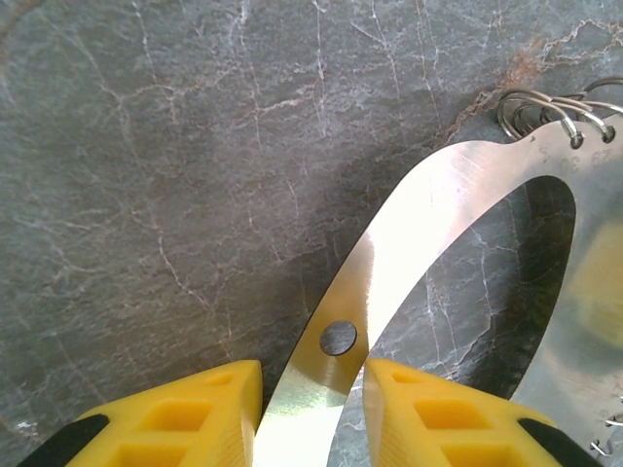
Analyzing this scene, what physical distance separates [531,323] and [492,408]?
0.255 ft

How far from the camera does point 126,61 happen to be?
0.071 m

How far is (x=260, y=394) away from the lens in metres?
0.092

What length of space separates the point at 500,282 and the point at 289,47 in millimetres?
94

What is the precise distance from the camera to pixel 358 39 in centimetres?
8.8

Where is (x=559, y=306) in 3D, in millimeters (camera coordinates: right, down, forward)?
(88, 25, 132)

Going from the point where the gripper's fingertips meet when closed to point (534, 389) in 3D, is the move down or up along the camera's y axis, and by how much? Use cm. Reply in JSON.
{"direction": "down", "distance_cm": 2.1}

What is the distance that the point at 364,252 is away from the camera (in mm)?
93

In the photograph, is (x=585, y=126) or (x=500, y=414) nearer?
(x=500, y=414)

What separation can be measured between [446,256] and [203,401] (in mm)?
75

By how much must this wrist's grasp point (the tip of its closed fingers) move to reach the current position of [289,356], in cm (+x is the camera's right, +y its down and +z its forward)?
(-0.5, -0.4, 0.2)

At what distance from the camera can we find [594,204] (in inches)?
4.62

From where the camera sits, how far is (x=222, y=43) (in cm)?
7.7

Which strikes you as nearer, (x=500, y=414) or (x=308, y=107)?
(x=500, y=414)

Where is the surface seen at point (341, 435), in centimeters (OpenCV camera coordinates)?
(1.0, 5.6, 10.7)

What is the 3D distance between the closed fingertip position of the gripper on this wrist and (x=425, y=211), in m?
0.049

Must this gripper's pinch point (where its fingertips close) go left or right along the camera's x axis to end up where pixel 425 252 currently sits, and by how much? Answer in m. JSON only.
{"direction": "right", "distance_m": 0.029}

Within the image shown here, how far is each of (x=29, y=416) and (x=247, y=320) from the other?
0.047m

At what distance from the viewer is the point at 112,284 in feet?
0.253

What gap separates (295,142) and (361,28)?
0.031 meters

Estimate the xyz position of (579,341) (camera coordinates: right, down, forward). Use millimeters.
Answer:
(99, 39, 137)

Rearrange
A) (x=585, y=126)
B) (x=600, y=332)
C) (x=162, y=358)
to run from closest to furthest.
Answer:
(x=162, y=358), (x=585, y=126), (x=600, y=332)

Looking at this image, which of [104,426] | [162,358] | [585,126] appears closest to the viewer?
[104,426]

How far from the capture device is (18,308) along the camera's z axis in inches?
2.81

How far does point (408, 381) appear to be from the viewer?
78 mm

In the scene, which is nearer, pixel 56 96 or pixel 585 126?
pixel 56 96

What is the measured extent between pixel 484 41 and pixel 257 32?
0.207 ft
